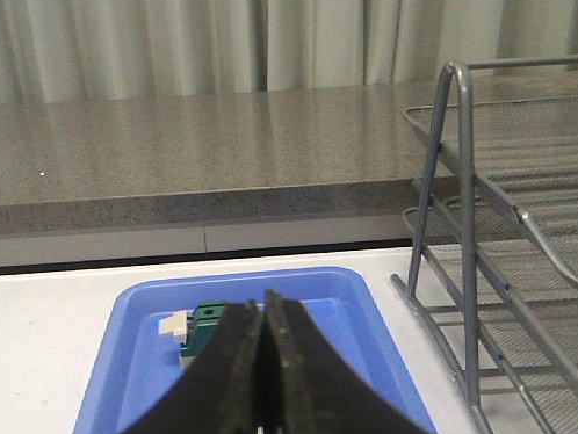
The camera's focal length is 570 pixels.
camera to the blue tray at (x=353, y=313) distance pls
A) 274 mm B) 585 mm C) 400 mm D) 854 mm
B
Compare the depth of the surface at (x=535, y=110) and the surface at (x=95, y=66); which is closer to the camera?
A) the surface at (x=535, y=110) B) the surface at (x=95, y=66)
A
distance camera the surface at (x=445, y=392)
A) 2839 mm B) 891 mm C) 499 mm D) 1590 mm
C
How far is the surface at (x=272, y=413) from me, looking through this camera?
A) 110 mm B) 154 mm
A
